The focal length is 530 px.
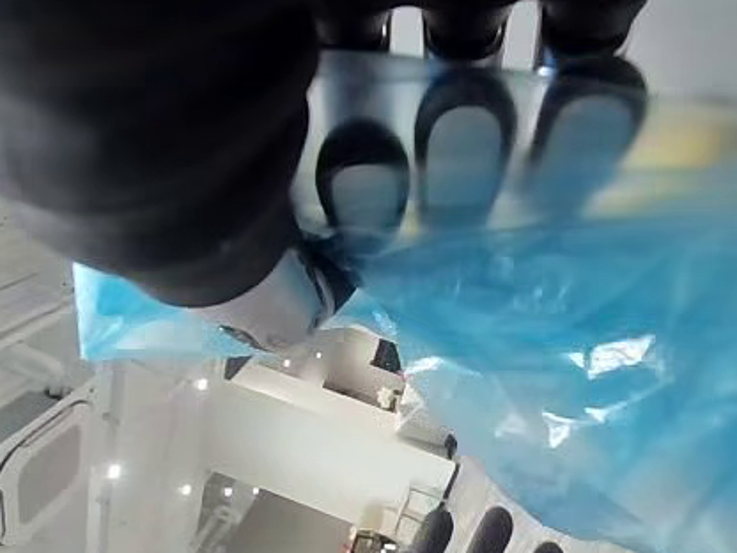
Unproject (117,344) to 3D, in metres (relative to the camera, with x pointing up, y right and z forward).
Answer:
(-0.013, -0.047, 0.098)

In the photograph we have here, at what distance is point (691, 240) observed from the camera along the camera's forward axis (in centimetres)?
8.6

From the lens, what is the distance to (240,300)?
79 millimetres

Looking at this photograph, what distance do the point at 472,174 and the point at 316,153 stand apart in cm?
2.6

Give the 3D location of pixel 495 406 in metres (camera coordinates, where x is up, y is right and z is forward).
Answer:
(-0.024, 0.024, 0.100)

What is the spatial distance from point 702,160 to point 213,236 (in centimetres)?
7.7

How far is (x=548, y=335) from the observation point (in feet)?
0.299

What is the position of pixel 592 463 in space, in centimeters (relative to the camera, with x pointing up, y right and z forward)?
(-3.3, 4.0, 9.4)

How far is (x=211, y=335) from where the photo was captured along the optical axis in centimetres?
9.9

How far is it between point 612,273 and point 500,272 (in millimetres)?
17

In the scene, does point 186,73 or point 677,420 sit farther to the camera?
point 677,420

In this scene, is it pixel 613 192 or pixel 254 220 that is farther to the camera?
pixel 613 192

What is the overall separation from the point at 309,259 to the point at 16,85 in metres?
0.050

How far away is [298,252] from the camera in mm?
83

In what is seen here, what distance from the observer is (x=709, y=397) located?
0.085 m

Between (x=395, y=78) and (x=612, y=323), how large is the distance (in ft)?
0.174

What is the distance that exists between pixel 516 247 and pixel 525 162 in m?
0.014

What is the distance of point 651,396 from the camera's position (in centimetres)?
8.8

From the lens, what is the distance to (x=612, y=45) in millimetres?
91

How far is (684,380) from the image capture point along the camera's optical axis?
0.283 feet
